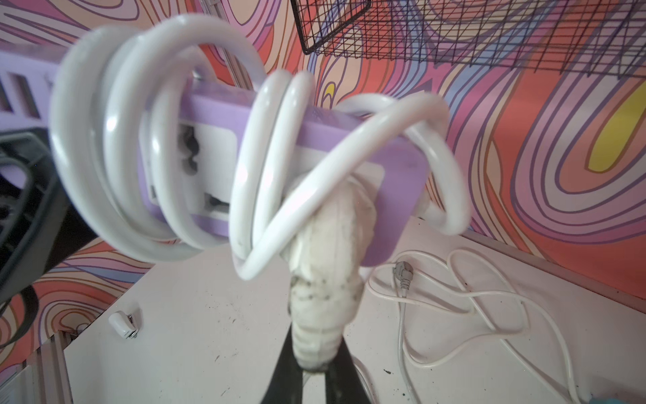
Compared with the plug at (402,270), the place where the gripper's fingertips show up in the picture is lower.
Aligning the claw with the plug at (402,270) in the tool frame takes 17 centimeters right and 22 centimeters down.
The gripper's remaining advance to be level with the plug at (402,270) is 28 centimeters.
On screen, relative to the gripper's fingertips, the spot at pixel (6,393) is lower.
